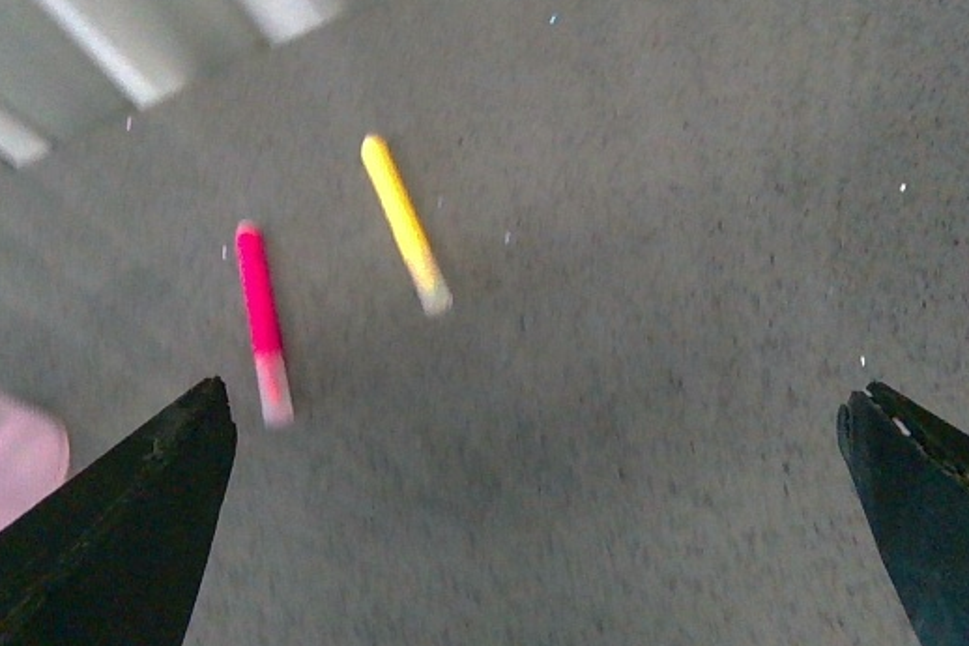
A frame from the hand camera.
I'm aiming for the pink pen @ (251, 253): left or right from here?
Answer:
left
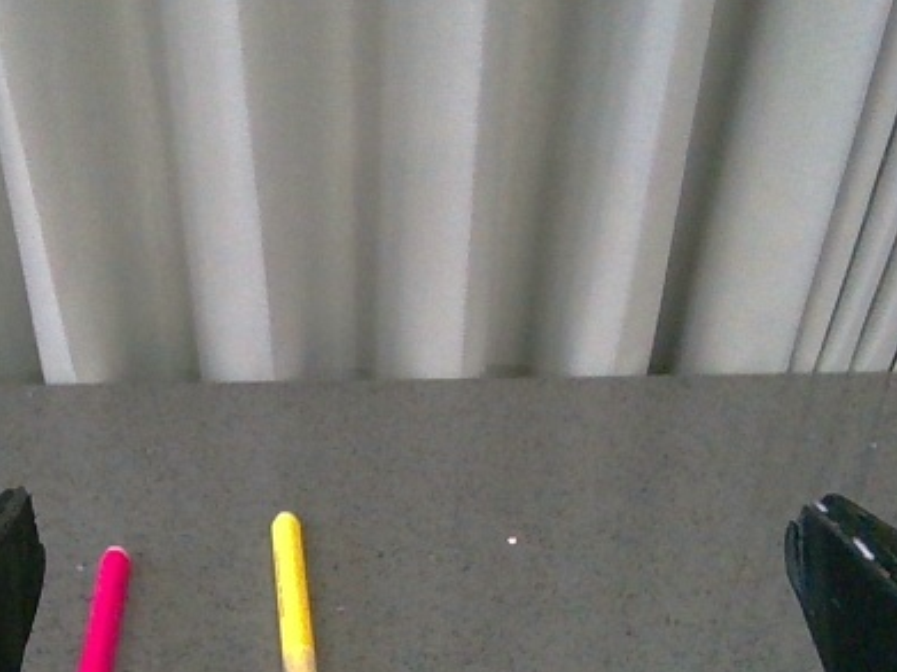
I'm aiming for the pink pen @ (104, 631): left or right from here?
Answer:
left
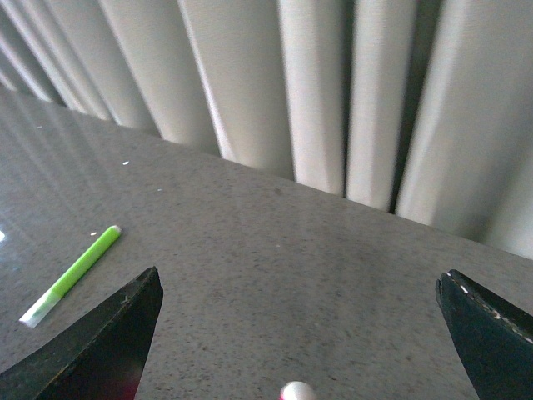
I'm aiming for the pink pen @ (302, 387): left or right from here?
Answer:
right
